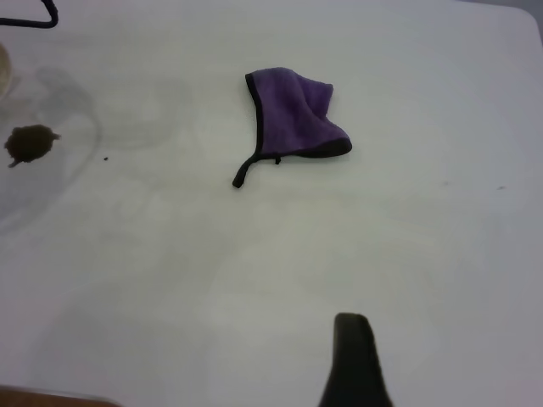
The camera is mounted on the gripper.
> Can you tell me whether the point at (18, 336) or the stain at (30, 144) is closer to the camera?
The point at (18, 336).
> need distance the stain at (30, 144) to the rag at (296, 119)
0.294 m.
> How far from the point at (194, 359) is the point at (18, 336)?
0.159 m.
> Could you estimate how far the rag at (296, 119) is from the camera?
0.580 m.
